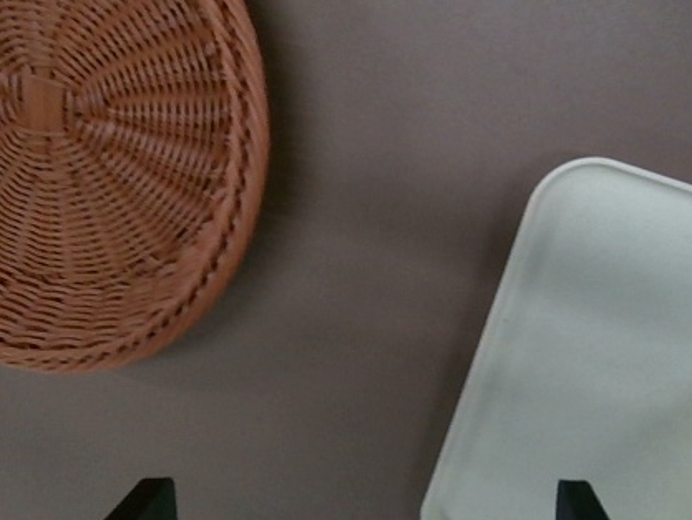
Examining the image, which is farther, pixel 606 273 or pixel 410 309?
pixel 410 309

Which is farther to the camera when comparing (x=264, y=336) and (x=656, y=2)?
(x=264, y=336)

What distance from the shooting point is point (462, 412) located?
378 mm

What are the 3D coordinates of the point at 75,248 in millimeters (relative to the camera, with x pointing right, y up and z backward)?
(-162, 7, -409)

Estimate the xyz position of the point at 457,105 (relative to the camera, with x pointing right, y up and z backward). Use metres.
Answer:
(0.059, 0.082, -0.339)

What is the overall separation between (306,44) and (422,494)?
10.99 inches

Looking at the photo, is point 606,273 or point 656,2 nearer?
point 656,2

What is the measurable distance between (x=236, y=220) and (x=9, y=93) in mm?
173

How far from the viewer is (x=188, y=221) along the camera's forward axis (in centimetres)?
38.3

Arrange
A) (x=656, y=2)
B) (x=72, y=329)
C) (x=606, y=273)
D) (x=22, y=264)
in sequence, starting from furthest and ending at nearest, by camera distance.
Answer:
(x=22, y=264), (x=72, y=329), (x=606, y=273), (x=656, y=2)

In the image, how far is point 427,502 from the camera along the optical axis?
39.6 cm

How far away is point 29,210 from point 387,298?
22.2cm

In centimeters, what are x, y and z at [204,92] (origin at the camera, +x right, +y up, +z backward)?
(-7.5, 9.0, -36.0)

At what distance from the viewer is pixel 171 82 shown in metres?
0.36

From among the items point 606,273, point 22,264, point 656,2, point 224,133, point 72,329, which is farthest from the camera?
point 22,264

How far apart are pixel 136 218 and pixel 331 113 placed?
131mm

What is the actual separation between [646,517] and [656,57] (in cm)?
26.5

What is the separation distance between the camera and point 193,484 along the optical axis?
45.0cm

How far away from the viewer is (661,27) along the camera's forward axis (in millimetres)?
302

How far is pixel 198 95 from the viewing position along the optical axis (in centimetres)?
36.2

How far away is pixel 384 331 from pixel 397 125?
0.394 feet

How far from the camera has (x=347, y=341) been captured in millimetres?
391

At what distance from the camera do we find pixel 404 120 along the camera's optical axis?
13.71 inches
